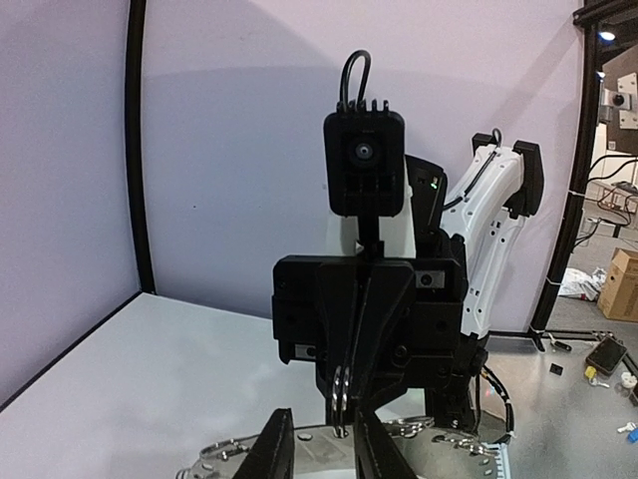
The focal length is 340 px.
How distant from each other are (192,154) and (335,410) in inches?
28.82

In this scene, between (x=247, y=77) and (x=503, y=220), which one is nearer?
(x=503, y=220)

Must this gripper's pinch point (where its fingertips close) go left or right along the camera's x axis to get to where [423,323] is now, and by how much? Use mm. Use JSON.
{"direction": "right", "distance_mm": 56}

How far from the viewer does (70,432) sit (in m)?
0.391

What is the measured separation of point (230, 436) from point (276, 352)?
0.222 m

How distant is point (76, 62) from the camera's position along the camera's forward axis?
1.673 feet

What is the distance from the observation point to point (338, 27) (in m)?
0.576

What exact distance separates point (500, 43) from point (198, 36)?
2.059ft

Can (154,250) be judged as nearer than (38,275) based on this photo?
No

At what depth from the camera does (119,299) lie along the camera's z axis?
772 mm

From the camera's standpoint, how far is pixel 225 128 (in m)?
0.693

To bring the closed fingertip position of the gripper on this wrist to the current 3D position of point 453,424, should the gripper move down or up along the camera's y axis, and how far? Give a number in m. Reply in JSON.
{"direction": "down", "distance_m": 0.239}

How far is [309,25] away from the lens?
1.918ft

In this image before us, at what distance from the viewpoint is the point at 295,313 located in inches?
7.15

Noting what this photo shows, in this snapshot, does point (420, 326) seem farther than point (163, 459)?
No

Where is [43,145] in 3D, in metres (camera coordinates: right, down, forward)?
(-0.503, -0.179, 0.488)

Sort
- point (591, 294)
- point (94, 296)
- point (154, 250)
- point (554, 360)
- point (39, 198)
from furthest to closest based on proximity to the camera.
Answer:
point (591, 294)
point (154, 250)
point (94, 296)
point (554, 360)
point (39, 198)

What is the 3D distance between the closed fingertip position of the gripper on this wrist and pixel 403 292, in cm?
7.0

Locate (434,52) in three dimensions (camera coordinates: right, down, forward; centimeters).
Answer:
(23.4, -35.9, 55.7)

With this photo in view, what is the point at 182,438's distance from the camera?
0.433m

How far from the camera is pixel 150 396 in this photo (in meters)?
0.504

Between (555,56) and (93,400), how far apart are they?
1.086 m

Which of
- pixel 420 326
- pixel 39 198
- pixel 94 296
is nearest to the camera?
pixel 420 326

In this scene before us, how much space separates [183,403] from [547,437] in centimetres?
61.9

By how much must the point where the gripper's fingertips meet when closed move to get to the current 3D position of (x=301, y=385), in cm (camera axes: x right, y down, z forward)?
(-1.9, 20.0, 47.4)

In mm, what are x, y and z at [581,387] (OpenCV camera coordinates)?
(556, 301, 505)
